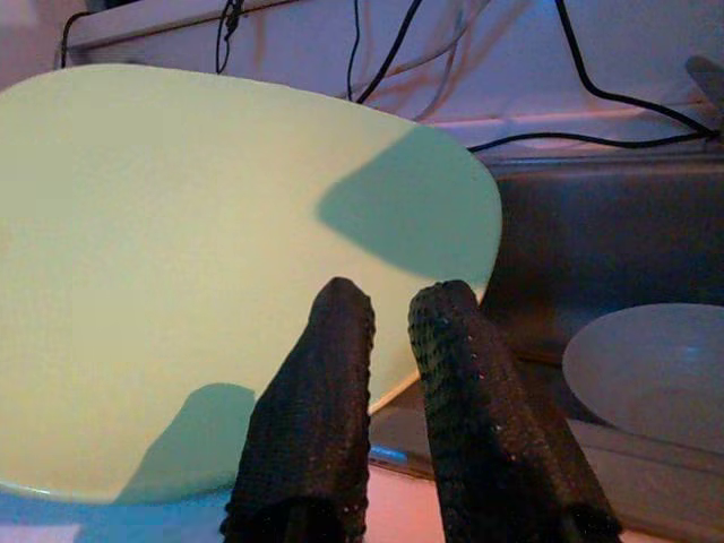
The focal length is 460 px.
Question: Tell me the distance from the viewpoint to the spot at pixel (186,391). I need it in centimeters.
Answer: 12.6 centimeters

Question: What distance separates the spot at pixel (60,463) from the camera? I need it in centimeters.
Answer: 10.7 centimeters

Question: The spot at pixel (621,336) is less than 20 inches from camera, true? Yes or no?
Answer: Yes

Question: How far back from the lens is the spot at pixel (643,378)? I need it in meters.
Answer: 0.388 meters

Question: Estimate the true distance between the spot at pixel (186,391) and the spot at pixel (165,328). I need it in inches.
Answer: 1.0 inches

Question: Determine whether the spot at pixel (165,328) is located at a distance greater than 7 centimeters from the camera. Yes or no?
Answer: Yes

